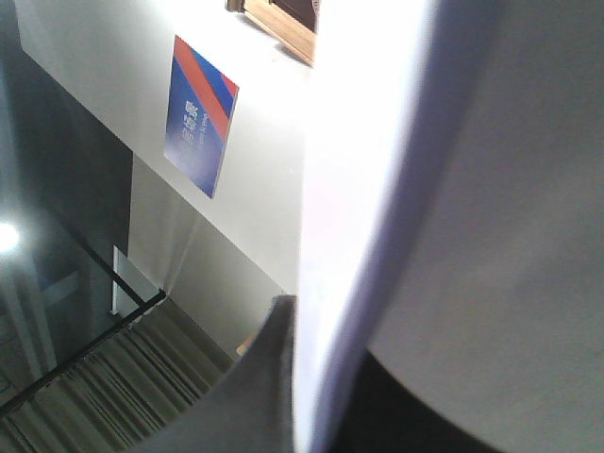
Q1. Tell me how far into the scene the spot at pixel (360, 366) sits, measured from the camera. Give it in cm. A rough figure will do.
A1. Somewhere near 8 centimetres.

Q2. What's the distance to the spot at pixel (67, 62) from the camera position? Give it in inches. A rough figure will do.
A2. Approximately 81 inches.

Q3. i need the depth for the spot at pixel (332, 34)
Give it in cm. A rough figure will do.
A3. 24 centimetres from the camera.

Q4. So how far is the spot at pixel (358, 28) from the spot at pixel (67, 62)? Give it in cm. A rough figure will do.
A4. Best guess: 226 centimetres.

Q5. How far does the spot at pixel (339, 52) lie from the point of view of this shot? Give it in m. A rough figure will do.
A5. 0.26 metres, roughly.

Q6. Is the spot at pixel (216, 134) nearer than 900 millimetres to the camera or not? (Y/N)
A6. N

